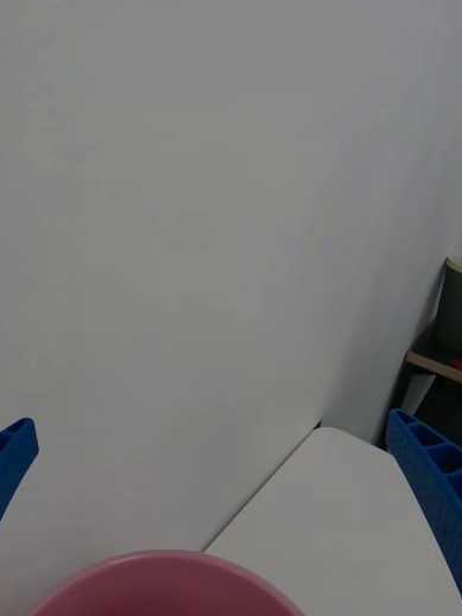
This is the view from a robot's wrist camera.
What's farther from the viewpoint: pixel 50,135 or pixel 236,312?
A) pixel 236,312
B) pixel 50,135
A
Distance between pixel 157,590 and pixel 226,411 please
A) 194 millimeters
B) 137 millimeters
A
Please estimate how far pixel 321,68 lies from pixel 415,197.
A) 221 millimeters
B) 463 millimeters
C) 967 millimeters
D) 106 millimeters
B
